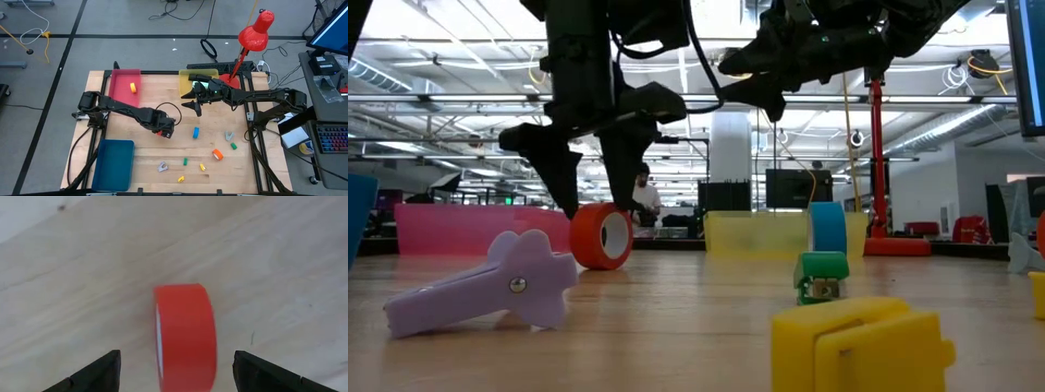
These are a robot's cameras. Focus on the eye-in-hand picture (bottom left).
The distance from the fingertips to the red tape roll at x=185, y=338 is 0.7 inches.
